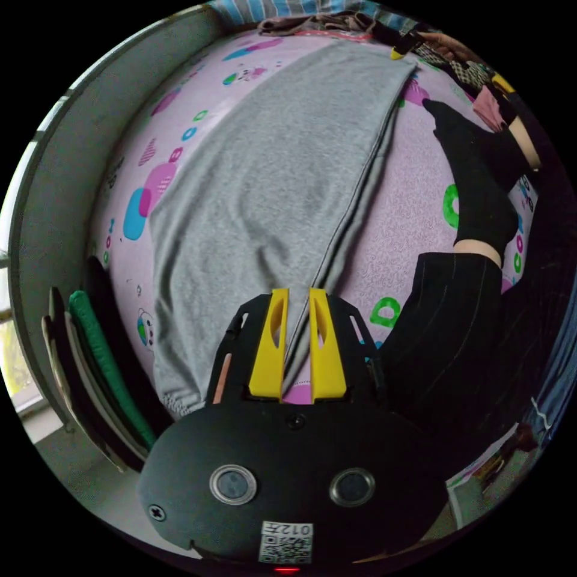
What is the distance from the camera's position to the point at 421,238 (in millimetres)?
199

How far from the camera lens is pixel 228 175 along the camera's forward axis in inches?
9.16

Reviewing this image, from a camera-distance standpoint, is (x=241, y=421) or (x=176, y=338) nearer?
(x=241, y=421)

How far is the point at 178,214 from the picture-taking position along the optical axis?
0.262 meters

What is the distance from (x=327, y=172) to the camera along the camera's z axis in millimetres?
204

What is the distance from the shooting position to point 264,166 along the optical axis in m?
0.217

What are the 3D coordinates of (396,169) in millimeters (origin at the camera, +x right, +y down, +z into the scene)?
(165, -192, 188)

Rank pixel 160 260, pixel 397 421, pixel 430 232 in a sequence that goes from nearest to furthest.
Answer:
1. pixel 397 421
2. pixel 430 232
3. pixel 160 260

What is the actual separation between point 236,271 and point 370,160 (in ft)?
0.864

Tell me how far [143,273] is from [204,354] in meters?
0.246

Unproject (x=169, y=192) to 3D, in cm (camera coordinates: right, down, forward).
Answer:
(-25.2, -21.3, 26.1)

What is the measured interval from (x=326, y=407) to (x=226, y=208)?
284mm

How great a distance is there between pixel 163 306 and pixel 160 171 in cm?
31.9

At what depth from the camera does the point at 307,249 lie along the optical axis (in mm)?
223

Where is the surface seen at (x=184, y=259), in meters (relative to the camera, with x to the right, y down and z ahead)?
(-0.194, -0.062, 0.270)

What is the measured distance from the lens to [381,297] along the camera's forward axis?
22.3cm

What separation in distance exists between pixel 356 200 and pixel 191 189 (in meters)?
0.290

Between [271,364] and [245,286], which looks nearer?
[271,364]

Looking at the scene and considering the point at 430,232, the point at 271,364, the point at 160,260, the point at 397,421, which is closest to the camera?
the point at 397,421

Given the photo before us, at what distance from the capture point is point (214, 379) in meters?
0.065

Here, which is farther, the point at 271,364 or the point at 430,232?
the point at 430,232

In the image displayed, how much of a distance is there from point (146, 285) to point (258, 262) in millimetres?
289

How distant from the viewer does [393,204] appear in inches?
7.88
